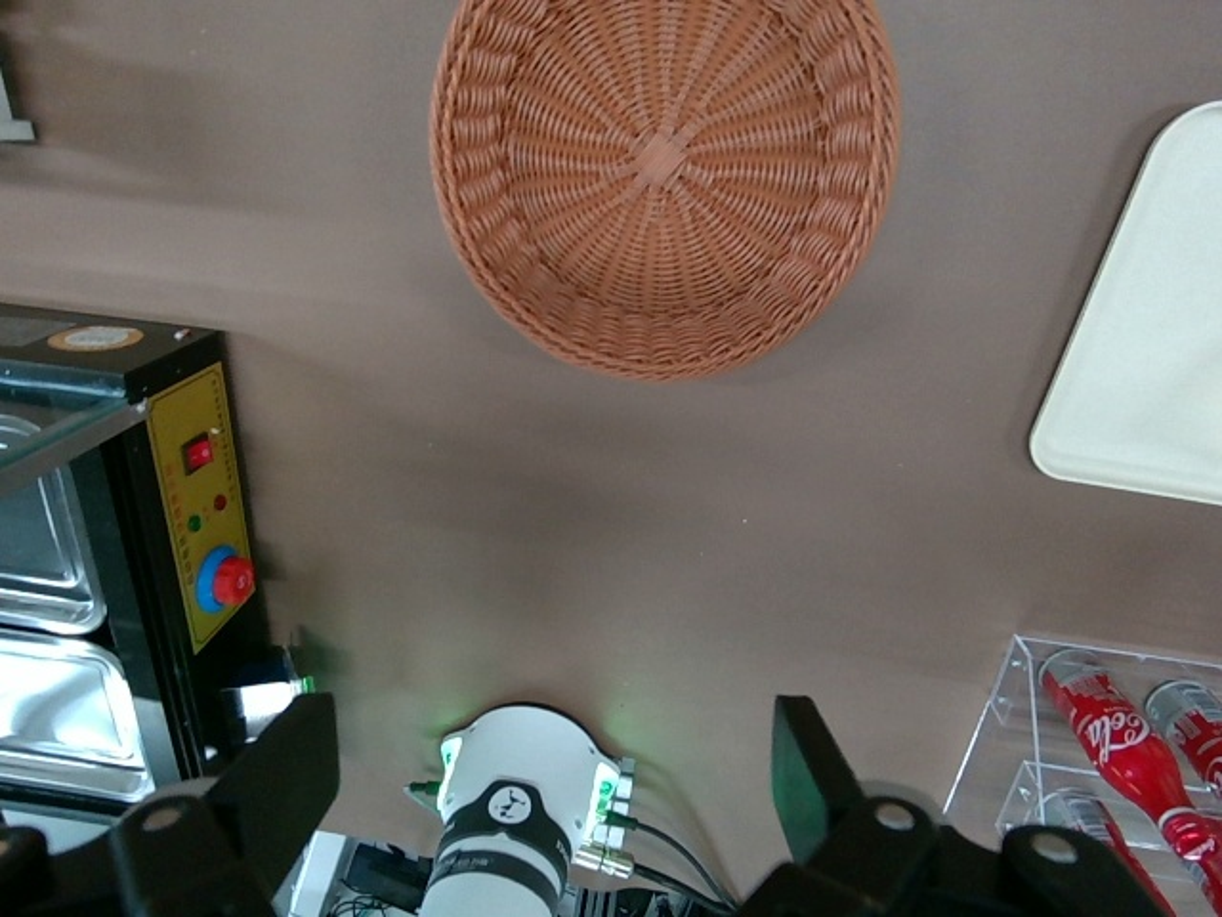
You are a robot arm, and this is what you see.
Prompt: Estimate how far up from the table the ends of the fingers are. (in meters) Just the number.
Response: 0.43

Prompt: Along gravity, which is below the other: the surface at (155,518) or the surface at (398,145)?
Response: surface at (398,145)

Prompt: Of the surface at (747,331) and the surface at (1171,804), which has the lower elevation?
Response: surface at (747,331)

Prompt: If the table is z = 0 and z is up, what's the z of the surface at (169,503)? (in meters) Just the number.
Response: 0.11

